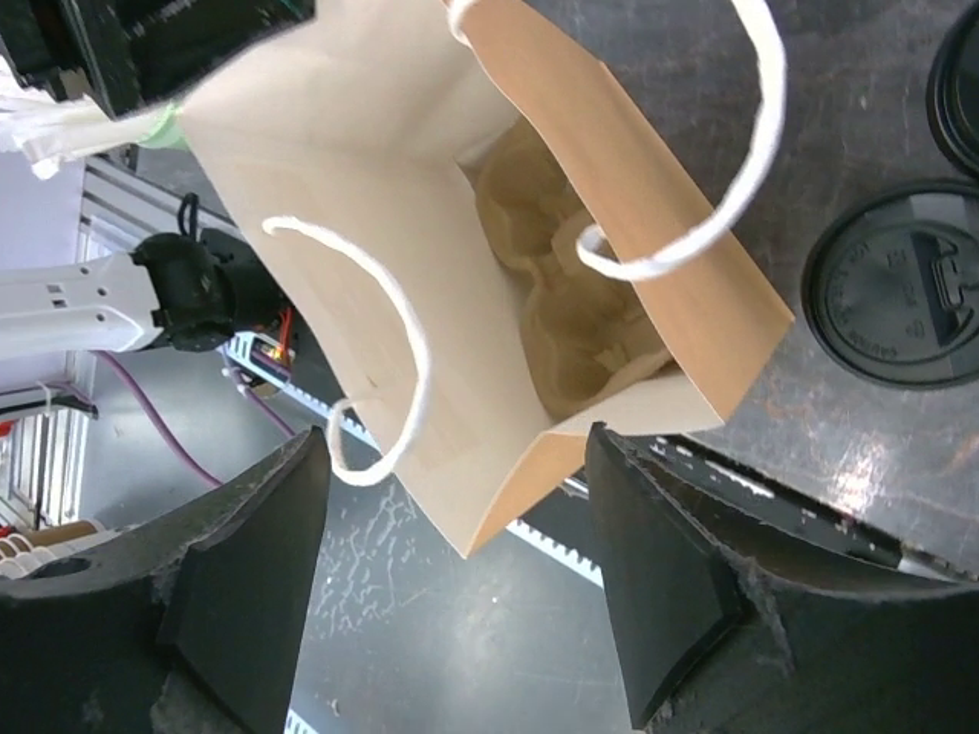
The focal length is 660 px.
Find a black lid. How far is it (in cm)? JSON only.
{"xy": [927, 291], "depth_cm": 27.3}
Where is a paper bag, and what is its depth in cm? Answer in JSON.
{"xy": [343, 123], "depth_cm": 32.3}
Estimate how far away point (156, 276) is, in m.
0.495
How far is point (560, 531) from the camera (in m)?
0.508
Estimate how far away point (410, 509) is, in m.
0.581
